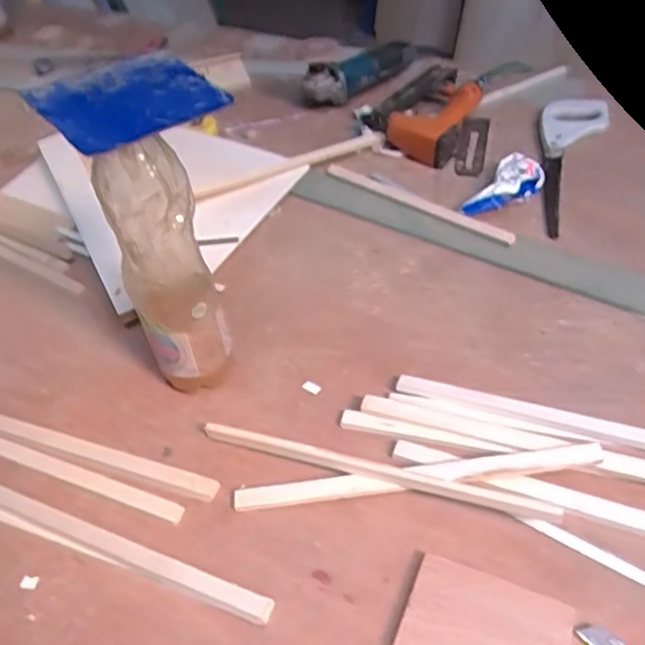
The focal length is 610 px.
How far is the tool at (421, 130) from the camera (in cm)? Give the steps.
Opposite edges: (455, 68), (405, 155)
Actual size across the line of sight ≈ 16.6 cm
Size in pixels = √((455 - 405)² + (155 - 68)²) = 100 px
Depth = focal length × actual size / size in pixels = 610 × 16.6 / 100 = 101.3 cm
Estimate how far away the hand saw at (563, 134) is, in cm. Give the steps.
Opposite edges: (557, 99), (557, 237)
Actual size across the line of sight ≈ 21.6 cm
Size in pixels = 237 - 99 = 138 px
Depth = focal length × actual size / size in pixels = 610 × 21.6 / 138 = 95.5 cm
